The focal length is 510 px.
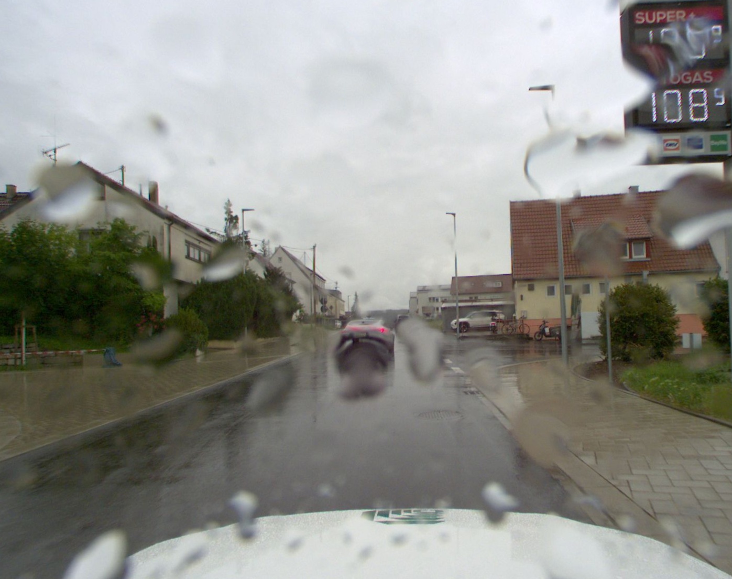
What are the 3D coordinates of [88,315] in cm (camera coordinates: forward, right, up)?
(2309, -1211, -122)

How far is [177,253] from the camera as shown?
2903cm

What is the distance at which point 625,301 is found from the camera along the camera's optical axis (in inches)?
547

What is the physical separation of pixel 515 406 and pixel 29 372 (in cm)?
1907

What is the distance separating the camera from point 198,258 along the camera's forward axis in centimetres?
3281

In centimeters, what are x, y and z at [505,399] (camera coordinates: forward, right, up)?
(884, 250, -196)

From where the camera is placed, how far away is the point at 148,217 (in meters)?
26.9

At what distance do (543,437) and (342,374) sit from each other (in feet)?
48.8

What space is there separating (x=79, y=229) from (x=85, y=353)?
919 cm

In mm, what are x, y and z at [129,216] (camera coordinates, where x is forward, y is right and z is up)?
(27323, -12119, 3647)

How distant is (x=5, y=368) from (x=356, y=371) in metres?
13.2

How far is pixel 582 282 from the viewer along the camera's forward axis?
102 feet

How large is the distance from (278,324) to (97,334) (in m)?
15.5

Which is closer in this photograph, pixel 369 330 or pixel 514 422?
pixel 514 422

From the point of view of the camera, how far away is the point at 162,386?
74.9ft

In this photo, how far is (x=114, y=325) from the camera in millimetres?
23044

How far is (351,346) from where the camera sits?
20476 mm

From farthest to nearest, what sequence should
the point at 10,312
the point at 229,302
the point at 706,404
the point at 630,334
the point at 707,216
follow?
the point at 707,216, the point at 229,302, the point at 10,312, the point at 630,334, the point at 706,404

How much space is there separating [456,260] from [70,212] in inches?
853

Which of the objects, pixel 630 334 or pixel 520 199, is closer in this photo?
pixel 520 199

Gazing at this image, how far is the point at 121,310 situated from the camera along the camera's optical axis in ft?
72.9

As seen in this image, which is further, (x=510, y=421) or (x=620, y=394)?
(x=620, y=394)

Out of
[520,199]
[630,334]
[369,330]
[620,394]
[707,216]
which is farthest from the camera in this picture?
[707,216]
